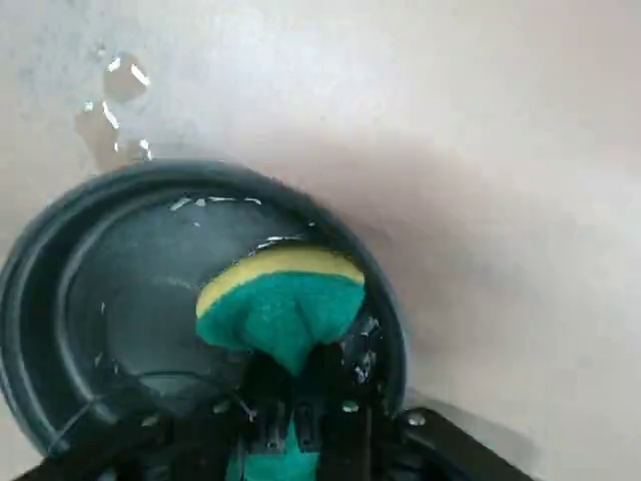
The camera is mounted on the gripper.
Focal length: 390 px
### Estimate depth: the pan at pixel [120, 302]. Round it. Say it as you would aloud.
eighteen centimetres

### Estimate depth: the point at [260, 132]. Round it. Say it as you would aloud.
fifteen centimetres

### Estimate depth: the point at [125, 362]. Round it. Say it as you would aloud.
eighteen centimetres

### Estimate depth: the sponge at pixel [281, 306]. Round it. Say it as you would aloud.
fourteen centimetres

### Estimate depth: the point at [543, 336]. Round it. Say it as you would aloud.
seventeen centimetres

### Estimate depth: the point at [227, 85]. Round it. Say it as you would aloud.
fifteen centimetres

